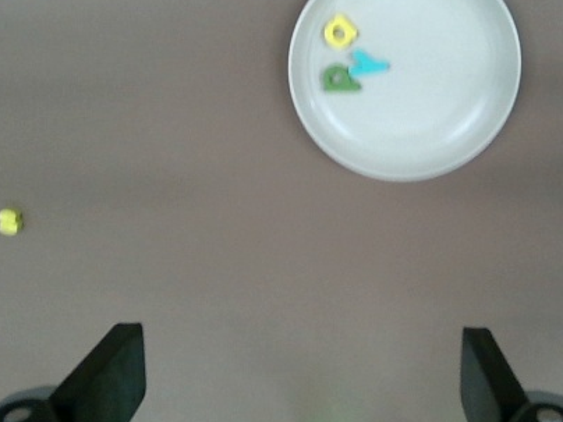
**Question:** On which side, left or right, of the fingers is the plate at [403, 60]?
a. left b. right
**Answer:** b. right

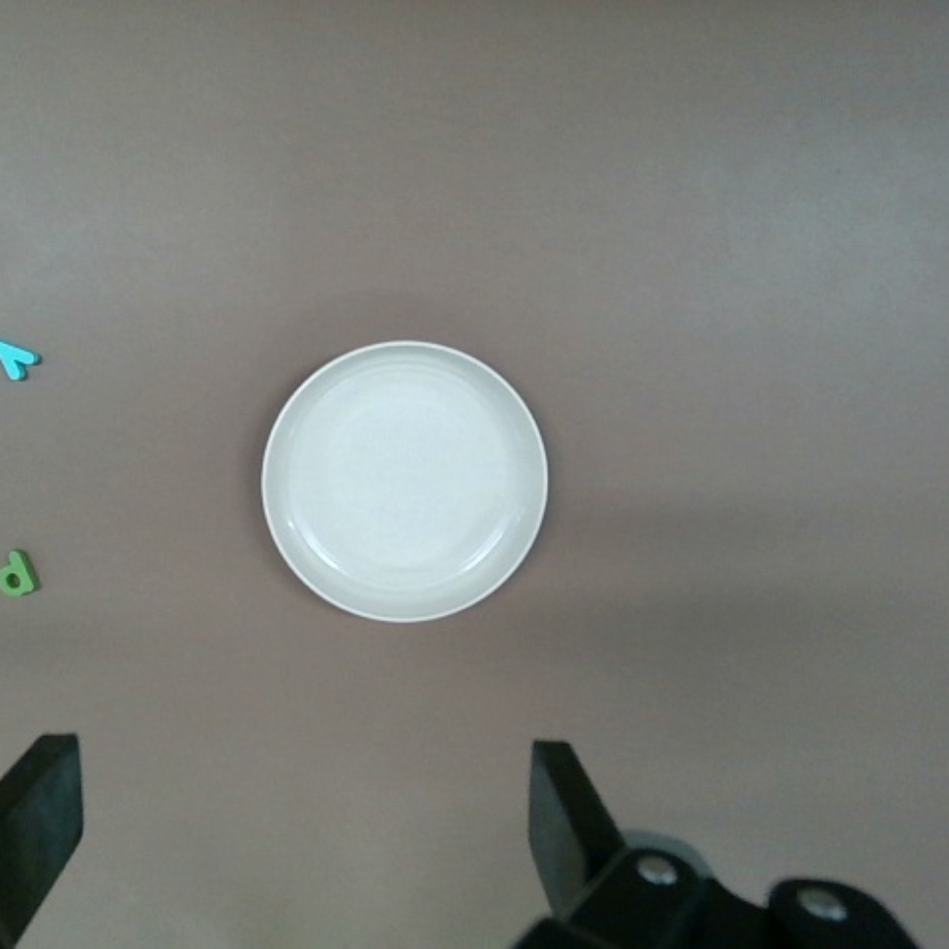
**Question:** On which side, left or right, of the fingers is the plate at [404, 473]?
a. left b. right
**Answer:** b. right

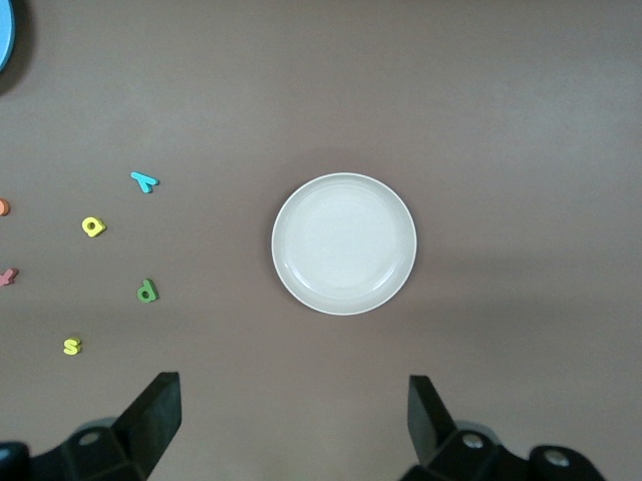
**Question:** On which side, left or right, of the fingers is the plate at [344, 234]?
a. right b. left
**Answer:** a. right

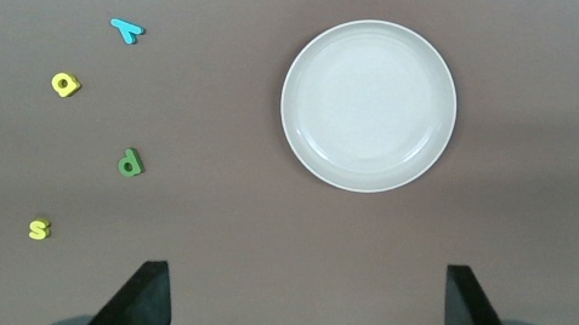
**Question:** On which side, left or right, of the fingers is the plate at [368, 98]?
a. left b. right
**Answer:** b. right

